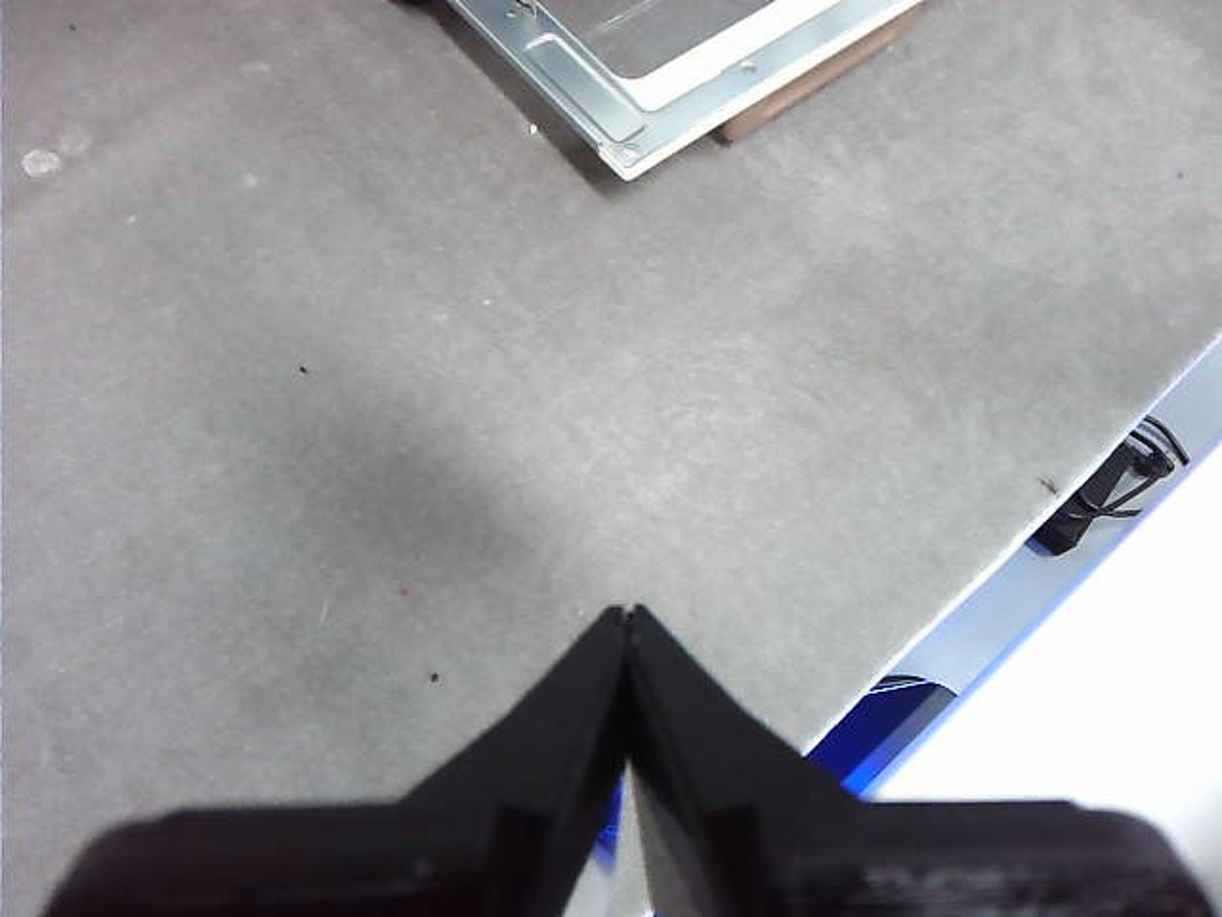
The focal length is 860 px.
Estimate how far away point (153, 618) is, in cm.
33.3
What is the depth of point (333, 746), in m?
0.319
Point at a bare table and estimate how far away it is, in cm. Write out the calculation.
Position in the image: (384, 383)
Opposite edges: (12, 458), (1096, 458)
Span in the image = 1096 - 12 = 1084 px
True span ~ 46.0 cm
Depth = focal length * true span / span in the image = 860 * 46.0 / 1084 = 36.5 cm
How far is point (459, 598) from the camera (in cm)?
34.4
